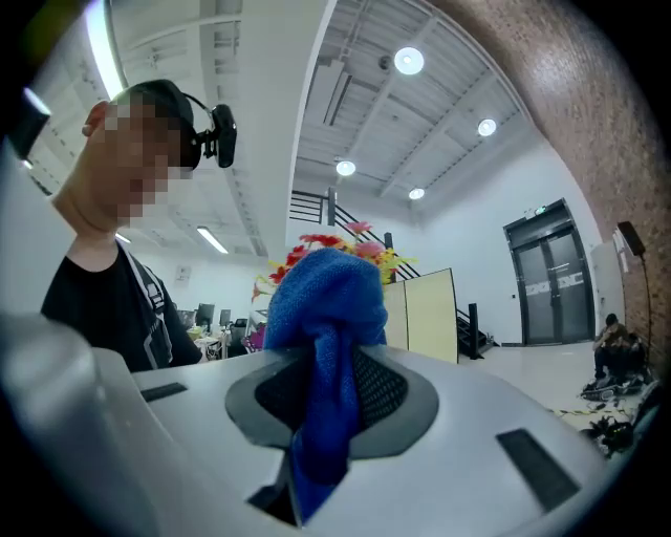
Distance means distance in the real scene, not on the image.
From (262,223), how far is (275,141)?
1.417 metres

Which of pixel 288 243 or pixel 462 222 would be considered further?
pixel 462 222

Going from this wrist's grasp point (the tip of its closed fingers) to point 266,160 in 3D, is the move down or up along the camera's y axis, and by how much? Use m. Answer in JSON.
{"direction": "up", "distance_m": 0.971}

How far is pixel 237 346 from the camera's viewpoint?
8.275ft

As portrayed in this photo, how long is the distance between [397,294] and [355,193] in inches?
178.86

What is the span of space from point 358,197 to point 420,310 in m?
4.889

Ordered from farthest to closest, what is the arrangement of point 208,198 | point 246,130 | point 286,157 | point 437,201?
1. point 437,201
2. point 208,198
3. point 286,157
4. point 246,130

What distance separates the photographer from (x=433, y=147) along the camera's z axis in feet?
12.926

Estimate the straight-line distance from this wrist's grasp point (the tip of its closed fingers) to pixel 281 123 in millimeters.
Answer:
1359

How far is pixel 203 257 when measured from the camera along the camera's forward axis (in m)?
3.572

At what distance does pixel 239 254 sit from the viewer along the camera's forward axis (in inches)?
156.75

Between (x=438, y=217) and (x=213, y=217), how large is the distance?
6985 mm

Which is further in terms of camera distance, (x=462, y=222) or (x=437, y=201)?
(x=437, y=201)

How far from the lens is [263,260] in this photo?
4.188 m

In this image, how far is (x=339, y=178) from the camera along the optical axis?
5.419 m

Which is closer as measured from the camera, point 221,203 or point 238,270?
point 221,203

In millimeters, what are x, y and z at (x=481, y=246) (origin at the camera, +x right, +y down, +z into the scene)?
(4430, -549, 3759)

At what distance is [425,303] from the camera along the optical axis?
219.4 centimetres

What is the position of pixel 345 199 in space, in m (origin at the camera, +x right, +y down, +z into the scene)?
(0.374, -2.421, 5.596)

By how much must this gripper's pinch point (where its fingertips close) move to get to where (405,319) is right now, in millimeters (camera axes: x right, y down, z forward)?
(1201, 875, 2390)

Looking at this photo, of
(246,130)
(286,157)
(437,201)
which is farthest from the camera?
(437,201)

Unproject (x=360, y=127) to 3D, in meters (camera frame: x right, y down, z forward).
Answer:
(0.710, -3.948, 3.657)

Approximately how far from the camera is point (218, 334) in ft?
7.542

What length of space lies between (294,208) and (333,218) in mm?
1066

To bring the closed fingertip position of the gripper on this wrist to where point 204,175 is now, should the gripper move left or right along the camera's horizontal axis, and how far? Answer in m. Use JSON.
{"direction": "left", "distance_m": 1.714}

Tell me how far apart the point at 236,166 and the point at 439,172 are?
6542 millimetres

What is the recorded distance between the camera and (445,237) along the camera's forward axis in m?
5.035
